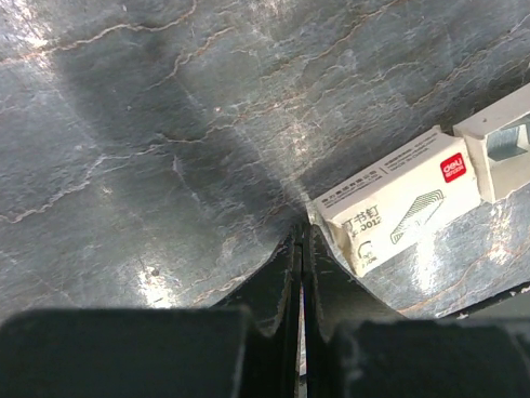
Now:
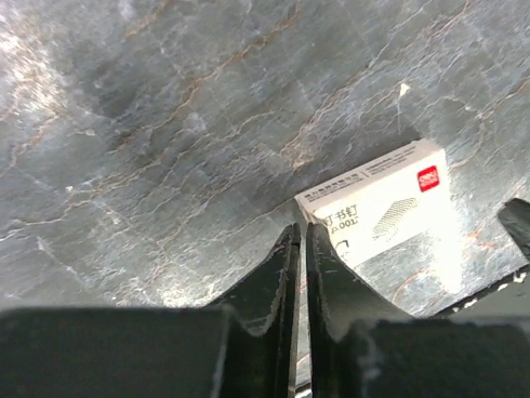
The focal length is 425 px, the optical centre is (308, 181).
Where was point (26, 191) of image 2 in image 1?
[176, 105]
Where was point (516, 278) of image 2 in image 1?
out of view
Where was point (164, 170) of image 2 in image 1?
[307, 105]
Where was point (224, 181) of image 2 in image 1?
[356, 126]
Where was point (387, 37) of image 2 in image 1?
out of view
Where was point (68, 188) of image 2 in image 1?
[216, 109]
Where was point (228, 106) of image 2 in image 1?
[381, 49]
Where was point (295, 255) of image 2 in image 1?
on the gripper
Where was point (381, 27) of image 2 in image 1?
out of view
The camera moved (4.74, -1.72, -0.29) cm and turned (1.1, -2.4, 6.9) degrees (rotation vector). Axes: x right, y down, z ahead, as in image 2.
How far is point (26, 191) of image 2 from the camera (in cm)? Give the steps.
Same point in image 1: (176, 105)
Lens distortion: small
With the camera's turn undone = (176, 105) rotated by (-1.1, 2.4, -6.9) degrees = (188, 129)
Parallax in x = 188 - 26 = 162 px
Pixels from centre = 188 - 308 = -120 px
Depth = (focal length × move right - pixels from centre × move ahead) / parallax = (425 × 4.74 - (-120) × (-0.29)) / 162 = (2014.5 - 34.8) / 162 = 1979.7 / 162 = 12.2 cm
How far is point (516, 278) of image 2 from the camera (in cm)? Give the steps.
Same point in image 1: out of view, so can't triangulate
Estimated depth ≈ 23.0 cm
